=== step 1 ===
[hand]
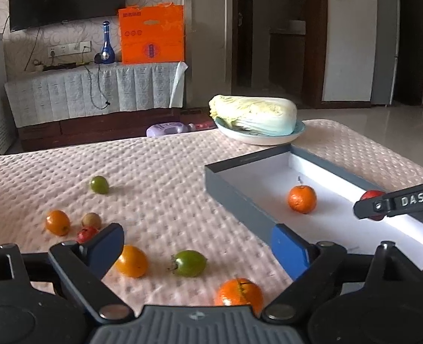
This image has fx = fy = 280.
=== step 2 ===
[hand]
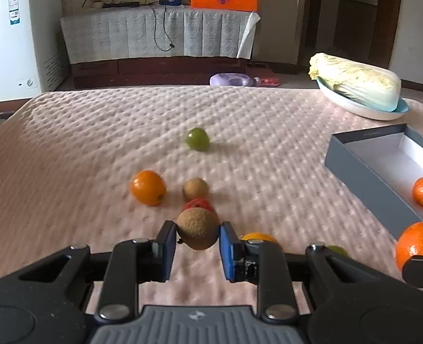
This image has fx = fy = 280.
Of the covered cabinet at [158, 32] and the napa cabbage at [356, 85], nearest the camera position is the napa cabbage.
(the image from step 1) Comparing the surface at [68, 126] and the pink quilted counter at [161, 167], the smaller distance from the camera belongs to the pink quilted counter at [161, 167].
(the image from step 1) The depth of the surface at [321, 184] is 43 cm.
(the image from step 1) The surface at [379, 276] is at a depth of 7 cm.
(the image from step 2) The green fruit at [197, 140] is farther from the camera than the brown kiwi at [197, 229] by 18 cm.
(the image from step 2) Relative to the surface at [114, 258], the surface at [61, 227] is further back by 13 cm.
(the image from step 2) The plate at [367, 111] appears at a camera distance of 43 cm.
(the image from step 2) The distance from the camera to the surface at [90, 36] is 148 cm.
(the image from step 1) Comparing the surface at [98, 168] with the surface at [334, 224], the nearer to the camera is the surface at [334, 224].
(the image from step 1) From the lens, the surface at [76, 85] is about 158 cm away.
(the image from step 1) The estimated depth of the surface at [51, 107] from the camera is 159 cm.
